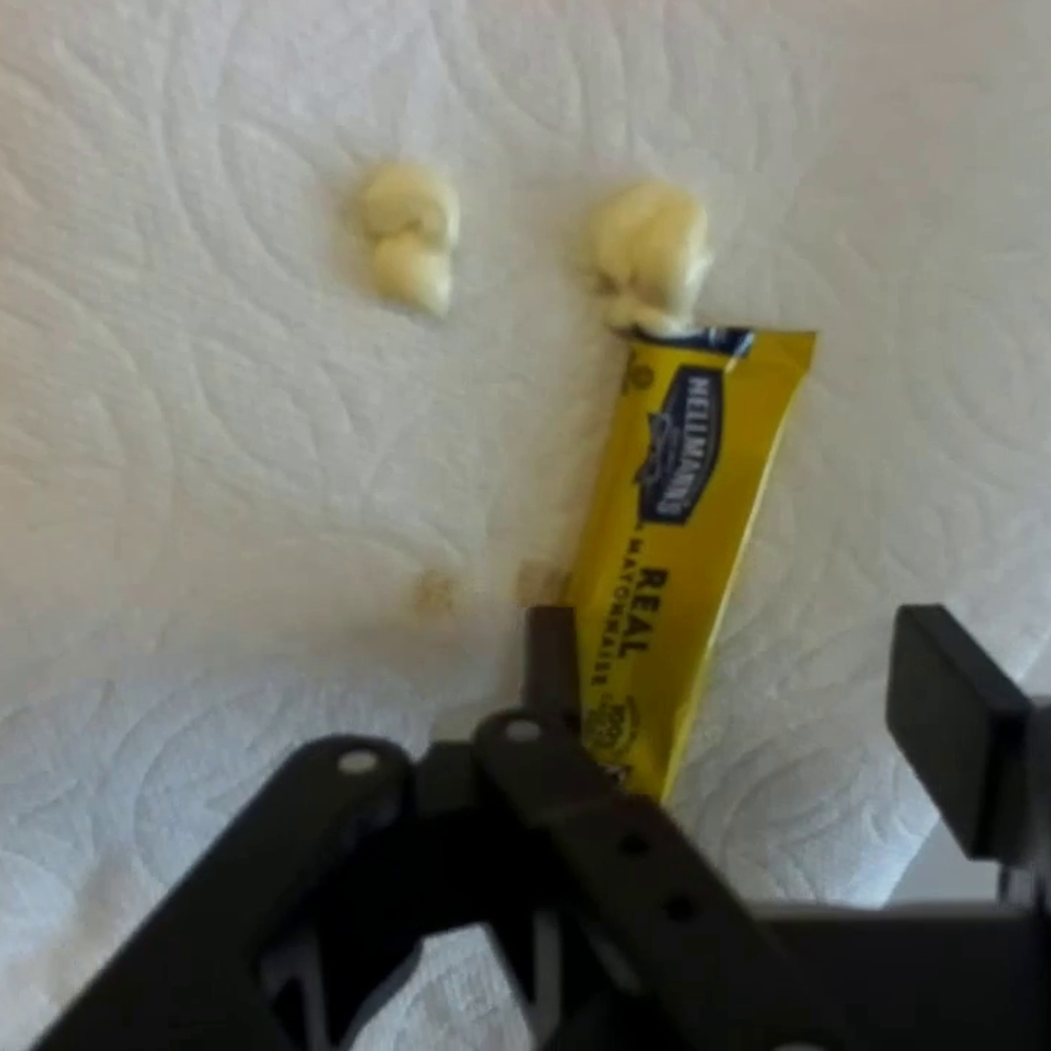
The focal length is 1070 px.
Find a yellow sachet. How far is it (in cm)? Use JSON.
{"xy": [683, 561], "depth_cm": 15.3}
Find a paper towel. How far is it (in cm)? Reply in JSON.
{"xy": [193, 482], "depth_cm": 14.4}
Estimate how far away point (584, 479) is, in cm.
14.9
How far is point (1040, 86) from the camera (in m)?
0.131
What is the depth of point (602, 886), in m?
0.090
